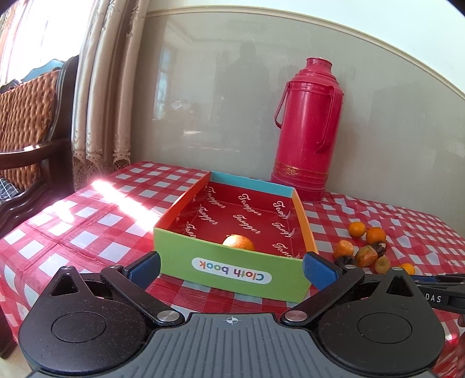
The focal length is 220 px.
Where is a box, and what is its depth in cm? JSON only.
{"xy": [221, 205], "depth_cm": 41.7}
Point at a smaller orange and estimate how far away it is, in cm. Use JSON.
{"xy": [344, 248], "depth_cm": 28.5}
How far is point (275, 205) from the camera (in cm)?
41.8
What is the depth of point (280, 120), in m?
0.58
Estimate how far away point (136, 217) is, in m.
0.32
